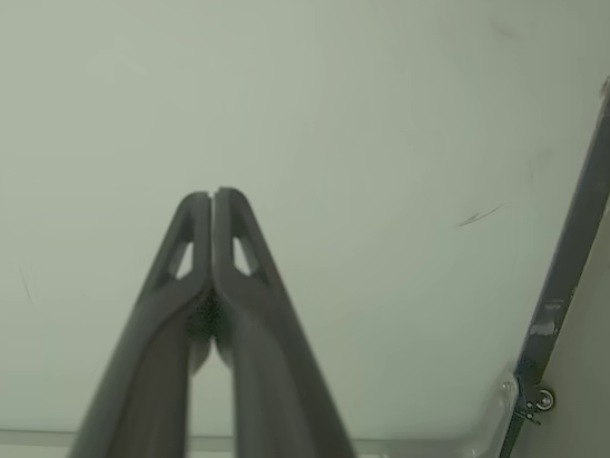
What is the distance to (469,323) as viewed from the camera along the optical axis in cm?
97.8

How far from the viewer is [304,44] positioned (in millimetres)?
693

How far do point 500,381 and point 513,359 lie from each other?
0.049 meters

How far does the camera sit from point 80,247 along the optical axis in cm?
79.8

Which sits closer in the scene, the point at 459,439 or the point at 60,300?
the point at 60,300

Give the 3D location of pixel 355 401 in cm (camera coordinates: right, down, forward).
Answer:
(9.0, 32.1, 105.6)

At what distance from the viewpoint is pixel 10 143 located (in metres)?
0.696

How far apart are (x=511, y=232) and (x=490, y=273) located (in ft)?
0.252

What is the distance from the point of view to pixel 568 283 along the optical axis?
3.099 feet

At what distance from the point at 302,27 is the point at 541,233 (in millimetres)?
479

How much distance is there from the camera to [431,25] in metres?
0.705

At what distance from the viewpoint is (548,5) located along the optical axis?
716mm

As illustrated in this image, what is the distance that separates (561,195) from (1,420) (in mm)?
1041

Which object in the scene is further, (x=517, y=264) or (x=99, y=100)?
(x=517, y=264)

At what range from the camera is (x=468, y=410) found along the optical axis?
43.07 inches

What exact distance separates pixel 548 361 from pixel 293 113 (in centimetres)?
63.5

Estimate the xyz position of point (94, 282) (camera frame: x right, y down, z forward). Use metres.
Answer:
(-0.337, 0.086, 0.835)

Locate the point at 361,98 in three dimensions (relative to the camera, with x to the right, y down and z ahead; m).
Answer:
(0.069, -0.169, 0.742)

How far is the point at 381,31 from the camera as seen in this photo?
700 mm

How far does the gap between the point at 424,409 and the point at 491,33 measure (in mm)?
675

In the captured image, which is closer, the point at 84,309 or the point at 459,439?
the point at 84,309
